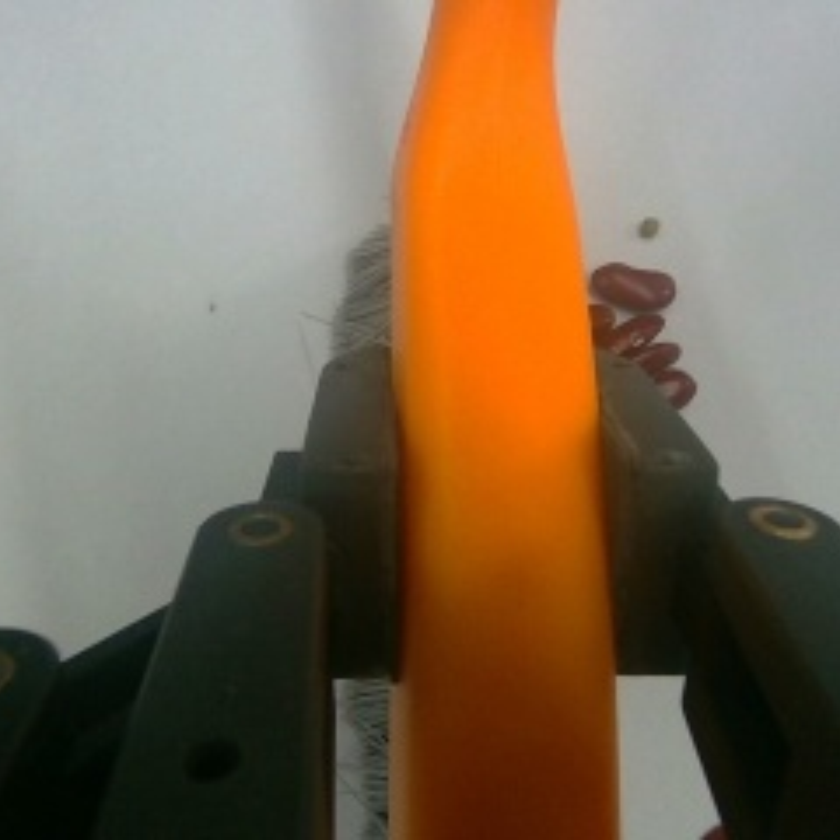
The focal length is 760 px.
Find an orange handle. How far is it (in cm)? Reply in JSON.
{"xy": [505, 694], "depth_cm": 7.5}
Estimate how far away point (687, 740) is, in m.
0.137
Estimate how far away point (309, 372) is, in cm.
15.3
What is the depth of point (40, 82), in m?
0.169
